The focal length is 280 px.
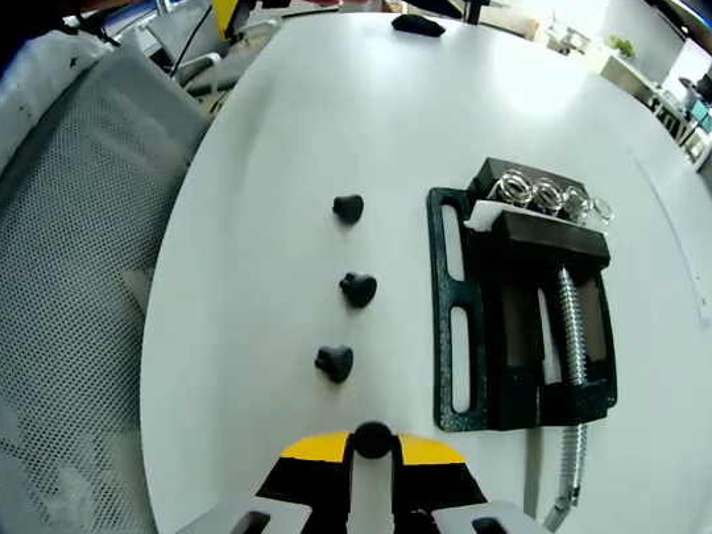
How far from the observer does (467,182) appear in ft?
0.632

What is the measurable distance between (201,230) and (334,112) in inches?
6.16

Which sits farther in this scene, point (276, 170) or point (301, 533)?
point (276, 170)

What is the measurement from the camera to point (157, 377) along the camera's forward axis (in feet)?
0.447

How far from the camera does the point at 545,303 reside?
0.440ft

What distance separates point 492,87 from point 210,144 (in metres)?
0.329

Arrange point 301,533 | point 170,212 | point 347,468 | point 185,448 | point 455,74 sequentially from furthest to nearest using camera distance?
point 455,74, point 170,212, point 185,448, point 347,468, point 301,533

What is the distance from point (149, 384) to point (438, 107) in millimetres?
334

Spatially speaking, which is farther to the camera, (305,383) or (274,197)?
(274,197)

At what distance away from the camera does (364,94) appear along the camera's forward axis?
0.820 feet

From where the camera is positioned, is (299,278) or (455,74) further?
(455,74)

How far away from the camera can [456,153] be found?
0.680ft

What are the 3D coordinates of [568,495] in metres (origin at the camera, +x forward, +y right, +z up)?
(0.070, 0.104, -0.107)

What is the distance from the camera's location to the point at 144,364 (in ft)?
0.459

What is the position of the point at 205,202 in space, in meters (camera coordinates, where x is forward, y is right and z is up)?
(0.193, -0.117, 0.053)

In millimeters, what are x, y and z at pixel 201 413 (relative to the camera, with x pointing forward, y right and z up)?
(127, -91, -81)

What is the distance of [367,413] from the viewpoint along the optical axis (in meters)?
0.128

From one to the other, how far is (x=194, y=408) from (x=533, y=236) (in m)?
0.208

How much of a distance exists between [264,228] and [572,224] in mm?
191

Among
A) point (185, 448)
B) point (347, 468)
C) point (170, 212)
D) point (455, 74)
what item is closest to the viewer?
point (347, 468)

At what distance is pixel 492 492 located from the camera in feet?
0.337

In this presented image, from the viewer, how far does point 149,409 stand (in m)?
0.127

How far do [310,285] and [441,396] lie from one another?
0.307 ft
